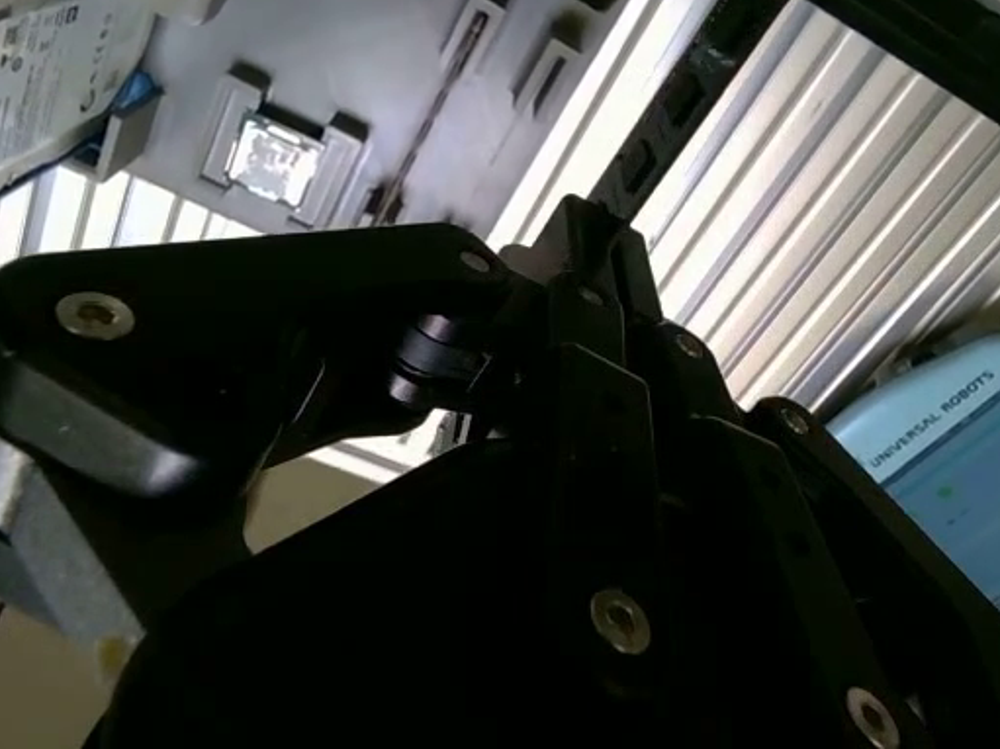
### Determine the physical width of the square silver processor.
3.7cm

